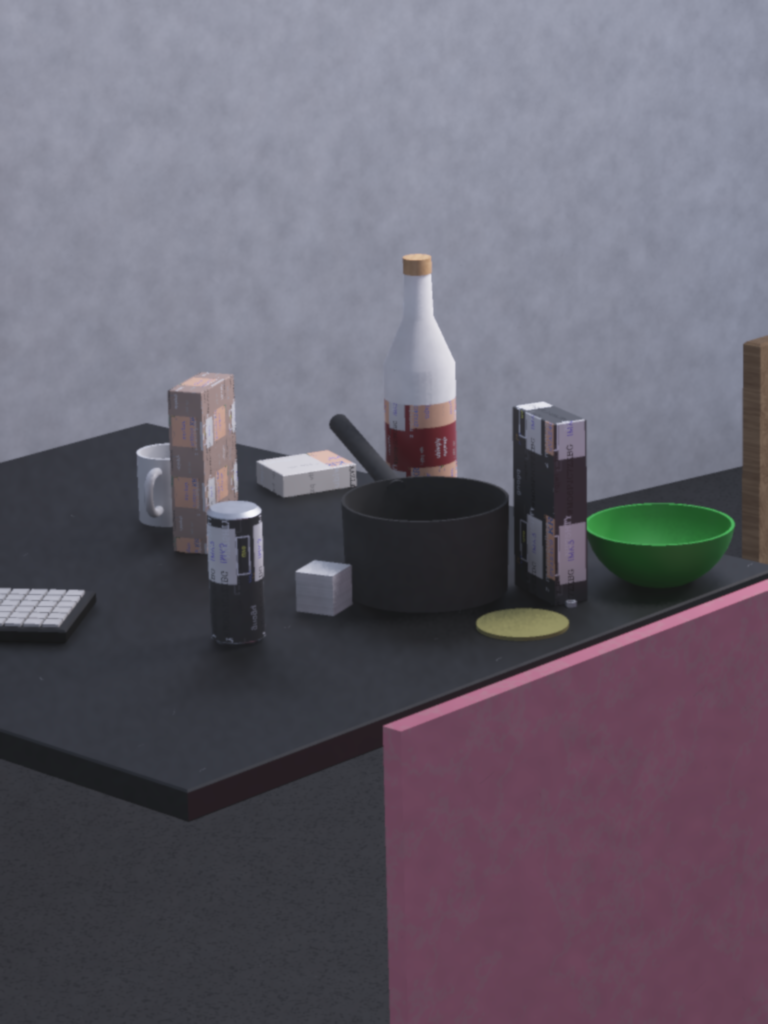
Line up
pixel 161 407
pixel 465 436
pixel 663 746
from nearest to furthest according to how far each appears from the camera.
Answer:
pixel 663 746, pixel 161 407, pixel 465 436

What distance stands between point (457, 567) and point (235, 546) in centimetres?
24.4

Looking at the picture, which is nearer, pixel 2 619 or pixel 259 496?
pixel 2 619

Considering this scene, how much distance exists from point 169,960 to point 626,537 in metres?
1.543

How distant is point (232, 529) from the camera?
3.317 meters

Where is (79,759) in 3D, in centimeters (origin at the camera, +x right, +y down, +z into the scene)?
(-27.0, 22.0, 306.9)

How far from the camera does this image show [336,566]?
3.460m

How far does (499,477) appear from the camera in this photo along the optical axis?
6941mm

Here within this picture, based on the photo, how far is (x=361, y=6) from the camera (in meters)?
6.494

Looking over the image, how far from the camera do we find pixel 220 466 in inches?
144.39

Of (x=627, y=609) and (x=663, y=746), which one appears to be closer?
(x=663, y=746)

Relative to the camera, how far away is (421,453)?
143.87 inches

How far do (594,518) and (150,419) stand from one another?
9.613 ft

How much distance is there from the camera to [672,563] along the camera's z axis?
3.459m

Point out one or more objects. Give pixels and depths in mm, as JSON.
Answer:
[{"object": "bowl", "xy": [659, 542], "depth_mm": 3586}, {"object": "block", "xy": [323, 588], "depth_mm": 3437}]

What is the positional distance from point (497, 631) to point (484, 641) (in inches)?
0.89

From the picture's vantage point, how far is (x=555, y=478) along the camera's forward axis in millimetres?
3417

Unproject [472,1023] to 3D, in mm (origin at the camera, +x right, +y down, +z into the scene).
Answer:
(74, 428, 2896)
